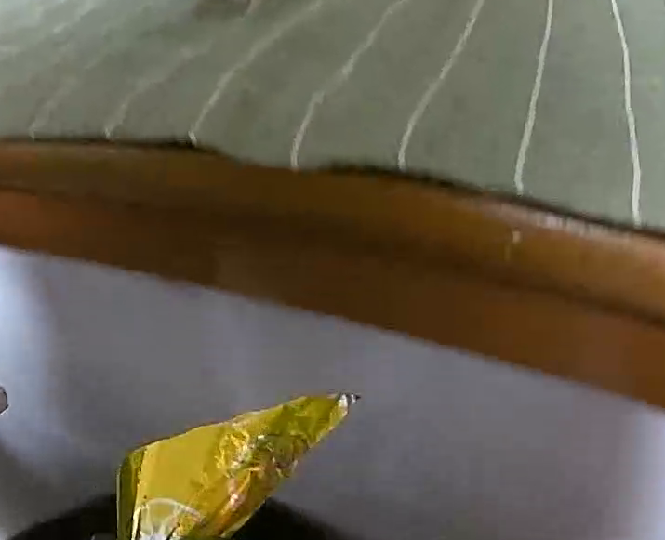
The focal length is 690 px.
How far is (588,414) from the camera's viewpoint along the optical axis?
0.249 meters

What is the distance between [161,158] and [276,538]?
250 mm

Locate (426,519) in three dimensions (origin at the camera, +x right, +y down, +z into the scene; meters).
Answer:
(0.050, 0.120, 0.326)

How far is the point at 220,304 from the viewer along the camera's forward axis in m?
0.285

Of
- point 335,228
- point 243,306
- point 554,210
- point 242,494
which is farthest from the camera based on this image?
point 243,306

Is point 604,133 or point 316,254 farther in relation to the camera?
point 316,254

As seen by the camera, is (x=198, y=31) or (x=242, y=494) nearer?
(x=242, y=494)

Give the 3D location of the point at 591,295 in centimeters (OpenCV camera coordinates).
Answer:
(7.0, 0.4, 17.8)

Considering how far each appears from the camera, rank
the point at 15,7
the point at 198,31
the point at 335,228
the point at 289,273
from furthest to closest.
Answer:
the point at 15,7 > the point at 198,31 > the point at 289,273 > the point at 335,228

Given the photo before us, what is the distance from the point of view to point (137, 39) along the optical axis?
9.80 inches

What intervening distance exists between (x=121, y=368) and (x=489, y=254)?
22.8cm

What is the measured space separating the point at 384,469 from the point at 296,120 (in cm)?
18.6

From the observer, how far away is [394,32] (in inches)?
9.48

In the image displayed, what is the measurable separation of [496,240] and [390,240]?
0.098 ft

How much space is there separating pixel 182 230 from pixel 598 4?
0.211 m

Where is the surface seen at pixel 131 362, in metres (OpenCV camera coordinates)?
(-0.100, 0.046, 0.335)

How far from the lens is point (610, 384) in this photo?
20.6cm

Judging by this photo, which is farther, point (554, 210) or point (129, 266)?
point (129, 266)

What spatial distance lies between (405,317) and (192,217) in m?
0.074

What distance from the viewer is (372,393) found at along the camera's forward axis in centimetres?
28.7

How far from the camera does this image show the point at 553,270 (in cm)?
17.4

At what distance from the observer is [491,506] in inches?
11.86

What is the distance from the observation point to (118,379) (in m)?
0.351
